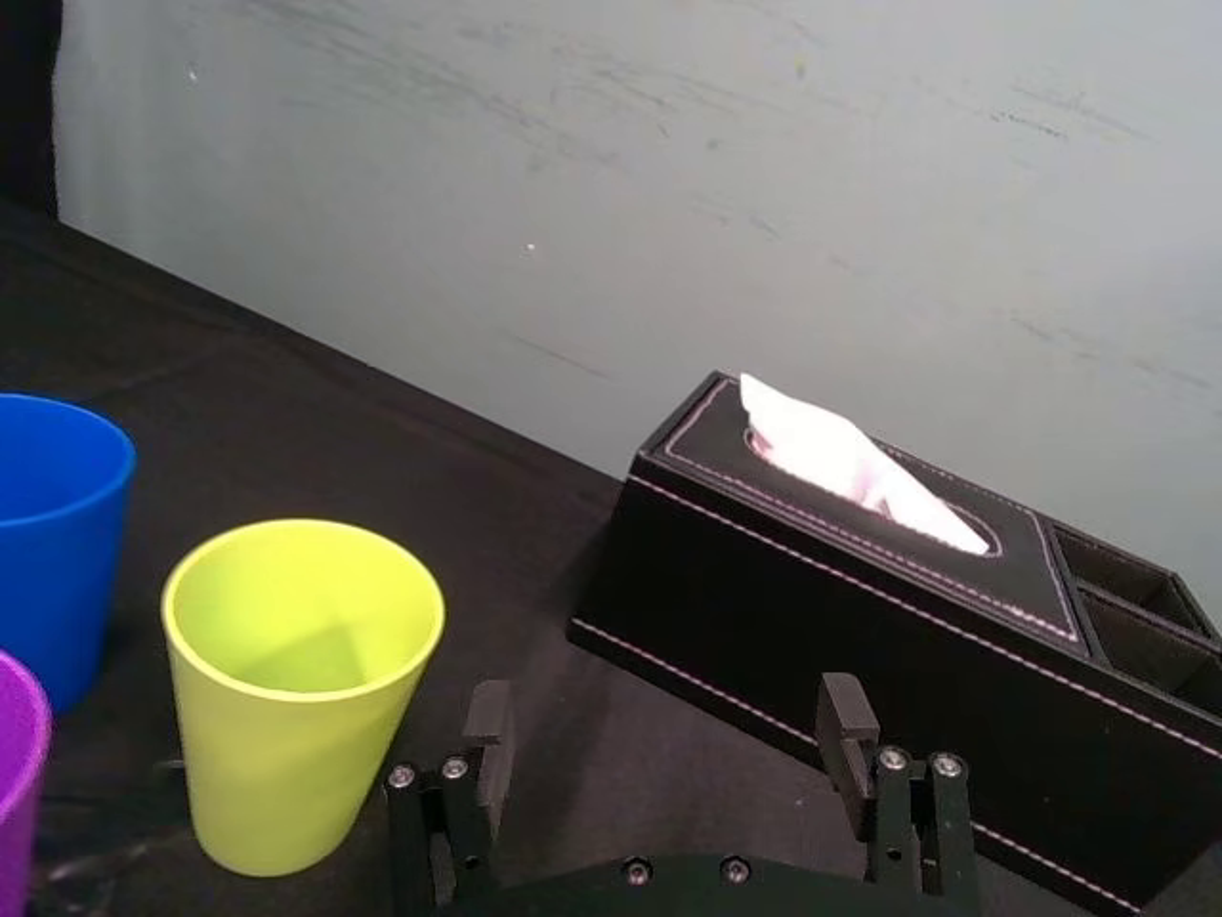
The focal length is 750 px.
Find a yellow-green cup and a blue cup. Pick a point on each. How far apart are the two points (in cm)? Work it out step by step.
Yellow-green cup: pixel (302, 621), depth ≈ 21.7 cm
Blue cup: pixel (65, 459), depth ≈ 22.4 cm
Gap across the image ≈ 8.8 cm
Depth gap = 22.4 − 21.7 = 0.7 cm
Straight-line distance = √(gap across the image² + depth gap²) = √(8.8² + 0.7²) = 8.8 cm
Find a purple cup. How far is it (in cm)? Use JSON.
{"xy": [23, 702], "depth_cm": 14.2}
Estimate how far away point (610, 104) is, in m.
0.62
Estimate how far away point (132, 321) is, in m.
0.44
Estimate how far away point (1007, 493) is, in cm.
63.0
